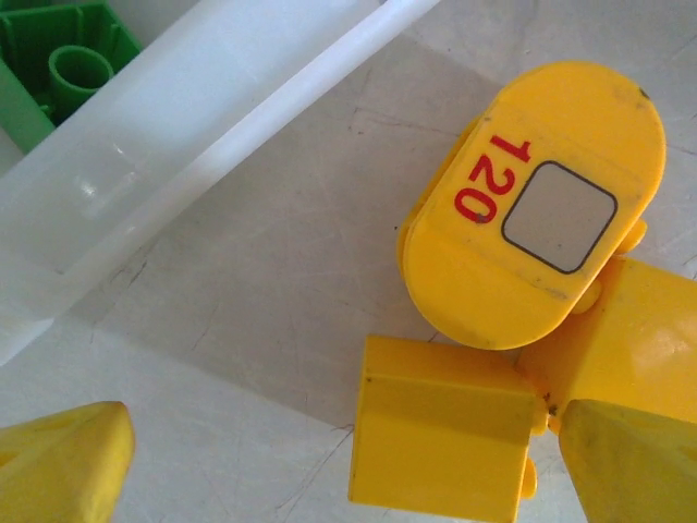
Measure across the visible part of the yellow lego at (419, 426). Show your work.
True size ≈ 3.8 cm
Edge pixels: (357, 417), (529, 442)
Size in pixels = √((529 - 357)² + (442 - 417)²) = 174 px
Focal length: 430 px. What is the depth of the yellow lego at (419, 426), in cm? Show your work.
Depth = focal length × true size / size in pixels = 430 × 3.8 / 174 = 9.4 cm
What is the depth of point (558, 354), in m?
0.099
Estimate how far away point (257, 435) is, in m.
0.131
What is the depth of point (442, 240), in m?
0.090
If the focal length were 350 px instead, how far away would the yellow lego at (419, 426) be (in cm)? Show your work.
Depth = focal length × true size / size in pixels = 350 × 3.8 / 174 = 7.6 cm
